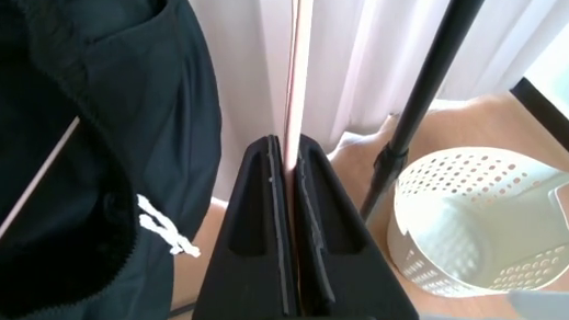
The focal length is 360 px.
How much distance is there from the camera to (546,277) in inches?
34.05

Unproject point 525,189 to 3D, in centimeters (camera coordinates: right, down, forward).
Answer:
(67.0, 8.2, 105.4)

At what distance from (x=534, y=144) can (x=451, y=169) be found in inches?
20.46

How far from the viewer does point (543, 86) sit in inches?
54.36

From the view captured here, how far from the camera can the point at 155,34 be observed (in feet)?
0.933

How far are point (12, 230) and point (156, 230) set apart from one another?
121 mm

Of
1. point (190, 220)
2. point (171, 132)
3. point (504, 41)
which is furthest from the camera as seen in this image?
point (504, 41)

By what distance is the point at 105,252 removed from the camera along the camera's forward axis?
286mm

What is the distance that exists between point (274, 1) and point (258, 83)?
21.5cm

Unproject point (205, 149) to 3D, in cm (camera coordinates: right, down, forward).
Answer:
(-9.7, -1.3, 43.3)

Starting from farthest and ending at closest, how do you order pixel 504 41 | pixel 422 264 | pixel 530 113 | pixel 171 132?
pixel 530 113
pixel 504 41
pixel 422 264
pixel 171 132

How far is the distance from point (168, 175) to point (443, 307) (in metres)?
1.054

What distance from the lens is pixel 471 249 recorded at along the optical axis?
3.890 feet

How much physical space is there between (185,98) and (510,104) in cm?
152.4

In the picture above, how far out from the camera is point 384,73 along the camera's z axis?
1097 mm

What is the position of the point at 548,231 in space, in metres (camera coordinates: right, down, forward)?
(0.682, 0.187, 0.982)

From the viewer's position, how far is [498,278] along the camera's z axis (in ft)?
3.416

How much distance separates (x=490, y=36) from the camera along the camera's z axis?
1131mm

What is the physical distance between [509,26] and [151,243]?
1208mm

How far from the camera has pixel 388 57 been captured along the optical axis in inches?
40.64

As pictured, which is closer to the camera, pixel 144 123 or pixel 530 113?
pixel 144 123

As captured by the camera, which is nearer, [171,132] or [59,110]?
[59,110]
